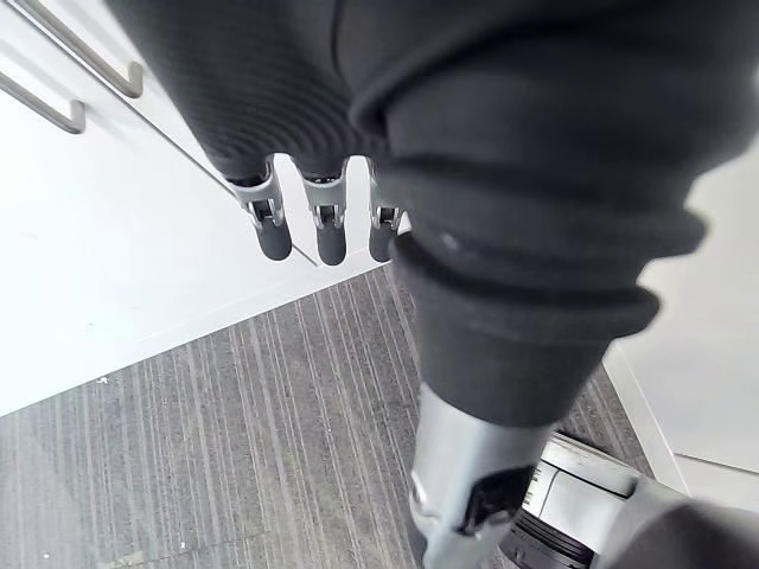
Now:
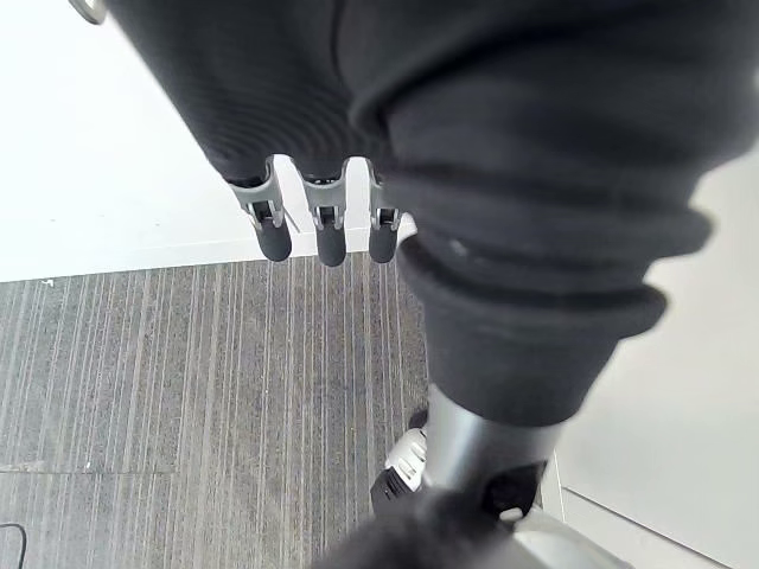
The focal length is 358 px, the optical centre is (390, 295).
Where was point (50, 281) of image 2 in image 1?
[103, 379]
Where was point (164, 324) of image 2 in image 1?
[216, 390]
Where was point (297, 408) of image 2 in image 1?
[363, 439]
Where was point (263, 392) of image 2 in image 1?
[327, 432]
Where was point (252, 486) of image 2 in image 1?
[342, 529]
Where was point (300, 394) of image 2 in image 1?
[363, 424]
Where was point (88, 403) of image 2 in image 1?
[167, 485]
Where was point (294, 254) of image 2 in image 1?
[318, 287]
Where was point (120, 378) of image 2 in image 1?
[190, 453]
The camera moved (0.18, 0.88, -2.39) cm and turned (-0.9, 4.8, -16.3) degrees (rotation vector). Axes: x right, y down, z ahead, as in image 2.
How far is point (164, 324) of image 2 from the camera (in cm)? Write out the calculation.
Same point in image 1: (216, 390)
Lens distortion: small
Without the rotation = (216, 390) rotated by (0.9, -4.8, 16.3) degrees = (158, 329)
Disparity in x = 158 − 164 = -6 px, too small to triangulate
Depth by eye ≈ 73.0 cm
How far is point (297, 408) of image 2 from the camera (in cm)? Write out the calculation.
Same point in image 1: (363, 439)
Lens distortion: small
Without the rotation = (363, 439) rotated by (0.9, -4.8, 16.3) degrees = (294, 417)
Disparity in y = 417 − 408 = 9 px, too small to triangulate
Depth by eye ≈ 66.2 cm
